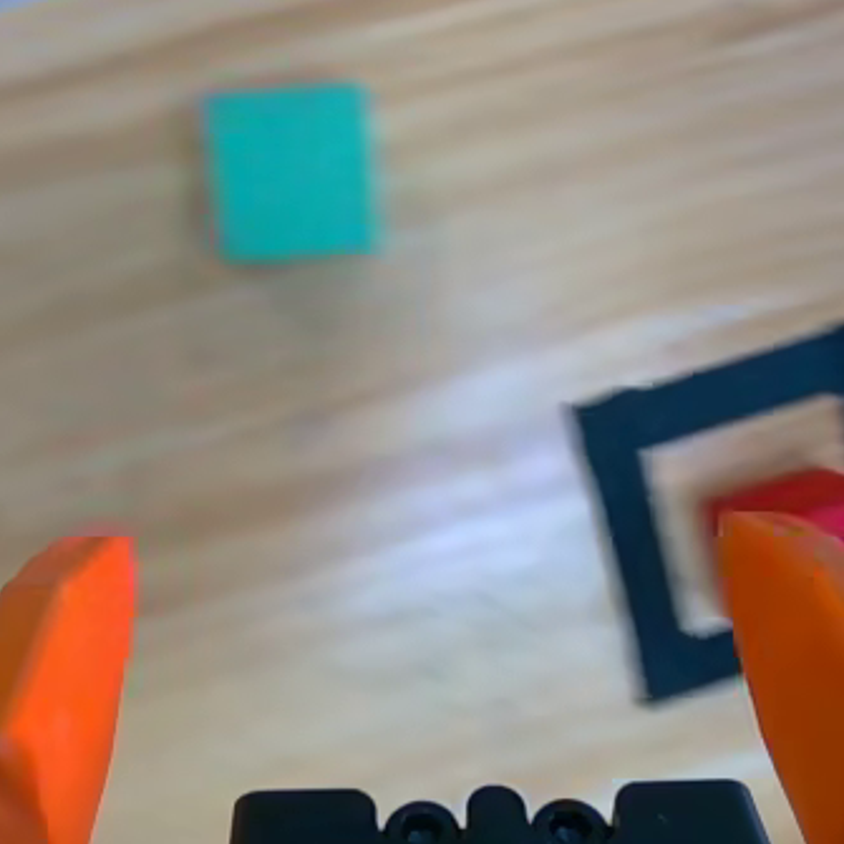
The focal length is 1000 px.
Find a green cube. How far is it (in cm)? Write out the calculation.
Location: (288, 149)
Endpoints: (284, 89), (301, 259)
Size in pixels = √((301 − 284)² + (259 − 89)²) = 171 px
Physical size ≈ 4.1 cm
Depth = focal length × physical size ÷ size in pixels = 1000 × 4.1 ÷ 171 = 24.0 cm
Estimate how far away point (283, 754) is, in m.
0.320
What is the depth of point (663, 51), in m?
0.282
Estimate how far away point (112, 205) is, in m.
0.283
